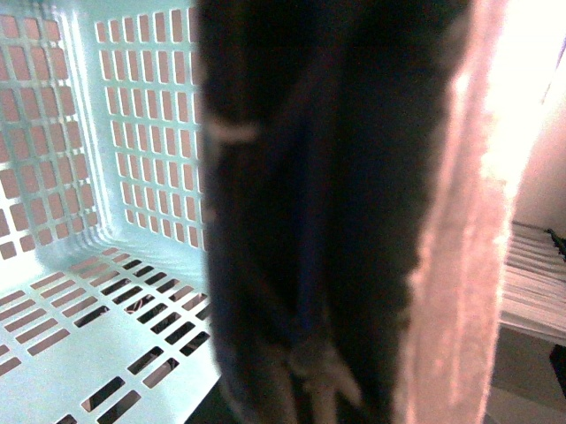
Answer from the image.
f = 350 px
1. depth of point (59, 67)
266 mm
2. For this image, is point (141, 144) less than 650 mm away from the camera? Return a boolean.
true
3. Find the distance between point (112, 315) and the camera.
248 mm
